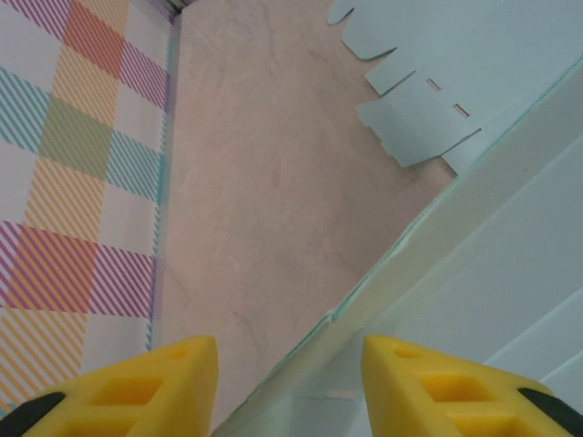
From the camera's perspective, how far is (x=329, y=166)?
410 millimetres

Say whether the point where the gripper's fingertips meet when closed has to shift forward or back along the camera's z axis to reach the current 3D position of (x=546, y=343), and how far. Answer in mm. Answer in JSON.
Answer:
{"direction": "forward", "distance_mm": 167}

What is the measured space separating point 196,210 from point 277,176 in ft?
0.431

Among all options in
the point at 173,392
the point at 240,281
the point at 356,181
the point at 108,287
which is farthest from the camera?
the point at 108,287

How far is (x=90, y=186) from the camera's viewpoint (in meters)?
0.464

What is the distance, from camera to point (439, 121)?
361 mm

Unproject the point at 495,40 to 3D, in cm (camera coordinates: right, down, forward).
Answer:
(21.0, -18.1, 35.6)

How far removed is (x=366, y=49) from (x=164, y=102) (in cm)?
37.0

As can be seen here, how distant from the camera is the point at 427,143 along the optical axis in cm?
36.0

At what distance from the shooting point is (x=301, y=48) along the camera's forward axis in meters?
0.488

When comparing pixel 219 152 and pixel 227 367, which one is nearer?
pixel 227 367

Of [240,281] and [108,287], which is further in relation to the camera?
[108,287]

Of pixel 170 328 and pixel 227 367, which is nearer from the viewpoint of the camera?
pixel 227 367

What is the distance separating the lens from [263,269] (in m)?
0.413

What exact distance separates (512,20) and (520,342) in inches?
12.16

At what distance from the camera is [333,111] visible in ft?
1.410

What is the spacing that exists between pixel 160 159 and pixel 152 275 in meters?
0.191

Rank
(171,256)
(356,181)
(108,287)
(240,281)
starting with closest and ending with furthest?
1. (356,181)
2. (240,281)
3. (108,287)
4. (171,256)

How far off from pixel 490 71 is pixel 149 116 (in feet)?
1.606

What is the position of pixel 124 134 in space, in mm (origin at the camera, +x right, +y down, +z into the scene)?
(-243, -128, 533)

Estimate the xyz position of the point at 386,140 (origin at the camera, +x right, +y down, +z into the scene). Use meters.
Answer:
(0.108, -0.085, 0.384)

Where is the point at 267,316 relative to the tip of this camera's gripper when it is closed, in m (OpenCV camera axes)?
(-0.022, 0.071, 0.300)

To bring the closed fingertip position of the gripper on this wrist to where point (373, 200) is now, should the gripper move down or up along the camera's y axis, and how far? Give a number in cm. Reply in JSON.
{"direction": "up", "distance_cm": 5.5}

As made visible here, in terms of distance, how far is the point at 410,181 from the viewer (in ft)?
1.175

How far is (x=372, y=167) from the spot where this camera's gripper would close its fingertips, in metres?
0.318

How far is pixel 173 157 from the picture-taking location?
55.2 centimetres

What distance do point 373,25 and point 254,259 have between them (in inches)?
12.64
